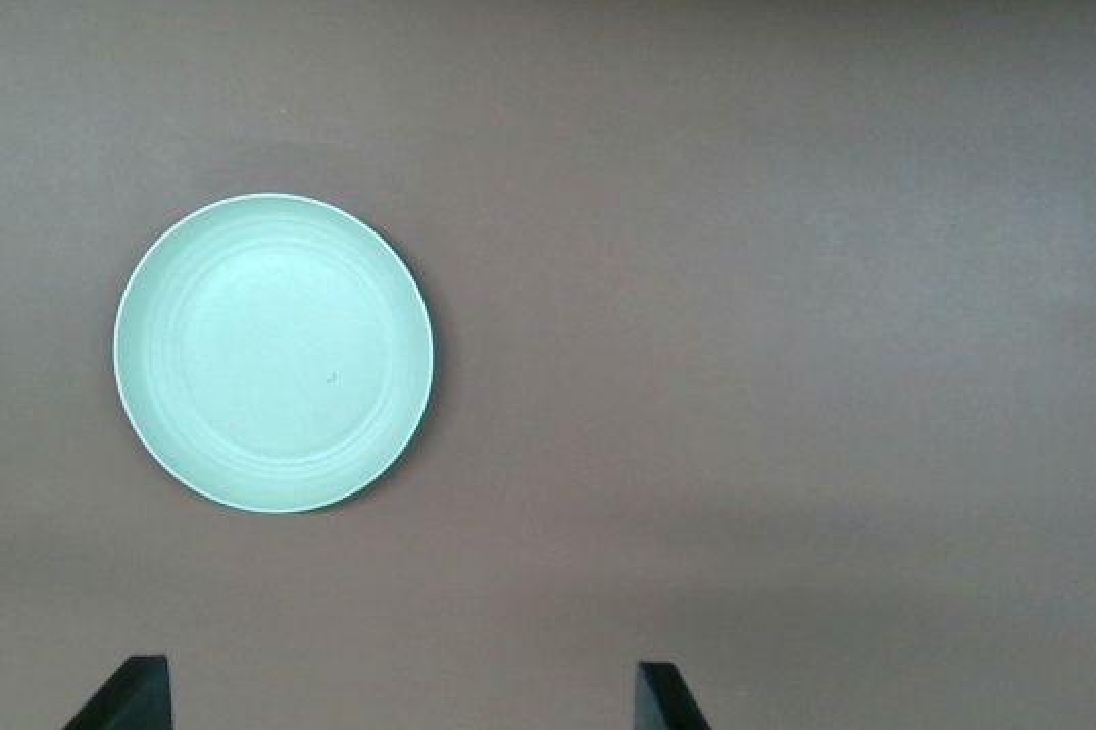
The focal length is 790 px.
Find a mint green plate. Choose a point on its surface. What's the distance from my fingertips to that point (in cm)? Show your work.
Where the fingertips would meet: pixel (410, 678), depth ≈ 16.4 cm
Mint green plate: pixel (274, 345), depth ≈ 57.6 cm
Ahead = object depth - fingertip depth = 57.6 - 16.4 = 41.2 cm
Right of the fingertips ≈ -12.6 cm
Down from the fingertips ≈ -9.3 cm
Total distance = √(ahead² + right² + down²) = √(41.2² + (-12.6)² + (-9.3)²) = 44.1 cm
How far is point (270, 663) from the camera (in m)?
0.602
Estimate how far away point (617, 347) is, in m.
0.579
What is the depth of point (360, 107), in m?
0.566
